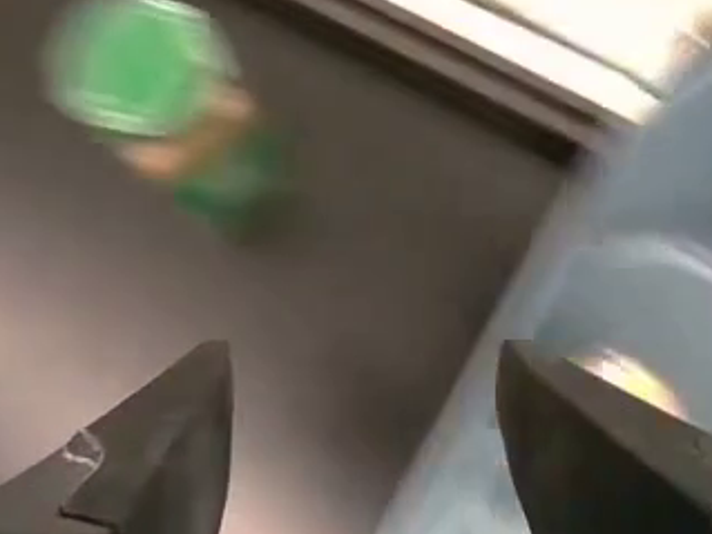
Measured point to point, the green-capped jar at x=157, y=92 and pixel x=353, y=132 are 12.6 cm apart.
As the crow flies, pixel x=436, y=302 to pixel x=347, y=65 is 11.5 cm.
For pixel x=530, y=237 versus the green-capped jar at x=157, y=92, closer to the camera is the green-capped jar at x=157, y=92.
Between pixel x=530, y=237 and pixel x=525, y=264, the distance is 1.2 cm.
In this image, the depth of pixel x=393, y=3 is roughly 31.8 cm.
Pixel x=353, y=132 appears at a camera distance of 32.6 cm.
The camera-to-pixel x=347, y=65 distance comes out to 33.2 cm.
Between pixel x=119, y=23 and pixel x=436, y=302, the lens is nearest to pixel x=119, y=23.
